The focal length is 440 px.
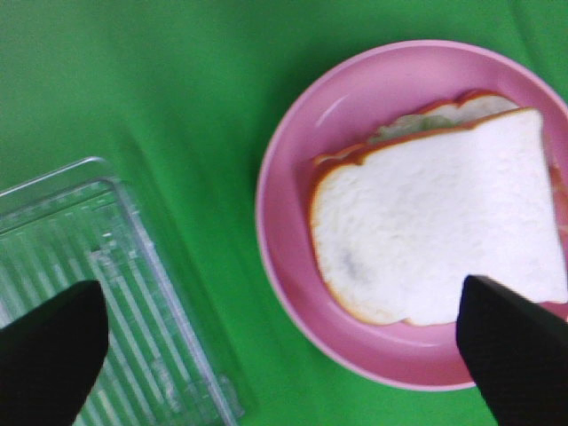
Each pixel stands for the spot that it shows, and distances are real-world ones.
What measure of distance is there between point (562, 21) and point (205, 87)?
9.19 inches

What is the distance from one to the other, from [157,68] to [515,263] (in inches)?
9.63

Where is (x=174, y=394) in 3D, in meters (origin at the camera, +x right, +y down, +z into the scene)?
(-0.071, 0.133, 0.292)

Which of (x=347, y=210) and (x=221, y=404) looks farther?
(x=221, y=404)

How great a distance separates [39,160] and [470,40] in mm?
280

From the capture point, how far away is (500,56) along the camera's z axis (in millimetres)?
251

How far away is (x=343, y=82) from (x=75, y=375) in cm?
20.6

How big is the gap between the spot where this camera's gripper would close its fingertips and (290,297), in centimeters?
14.4

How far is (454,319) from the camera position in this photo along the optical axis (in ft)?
0.875

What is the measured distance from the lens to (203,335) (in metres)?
0.288

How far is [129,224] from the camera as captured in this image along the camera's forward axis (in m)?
0.278

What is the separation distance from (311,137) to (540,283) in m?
0.162

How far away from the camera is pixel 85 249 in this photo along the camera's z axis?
0.913ft

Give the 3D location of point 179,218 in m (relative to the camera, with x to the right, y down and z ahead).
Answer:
(-0.066, 0.016, 0.281)

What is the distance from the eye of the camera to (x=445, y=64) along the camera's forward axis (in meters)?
0.260

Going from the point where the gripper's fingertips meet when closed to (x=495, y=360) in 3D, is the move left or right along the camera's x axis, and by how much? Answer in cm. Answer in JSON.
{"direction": "right", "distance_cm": 5.0}

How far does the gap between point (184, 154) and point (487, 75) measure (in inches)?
7.47

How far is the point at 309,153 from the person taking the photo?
273mm

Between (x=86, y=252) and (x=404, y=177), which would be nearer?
(x=404, y=177)

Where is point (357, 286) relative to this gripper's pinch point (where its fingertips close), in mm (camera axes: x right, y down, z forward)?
(45, 24, 141)

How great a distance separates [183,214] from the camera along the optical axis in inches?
11.05

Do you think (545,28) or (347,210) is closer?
(347,210)

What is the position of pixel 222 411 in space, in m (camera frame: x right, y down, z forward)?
(-0.040, 0.145, 0.295)

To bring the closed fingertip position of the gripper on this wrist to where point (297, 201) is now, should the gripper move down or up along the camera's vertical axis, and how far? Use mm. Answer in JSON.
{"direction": "up", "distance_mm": 27}

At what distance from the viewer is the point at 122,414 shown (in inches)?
11.45
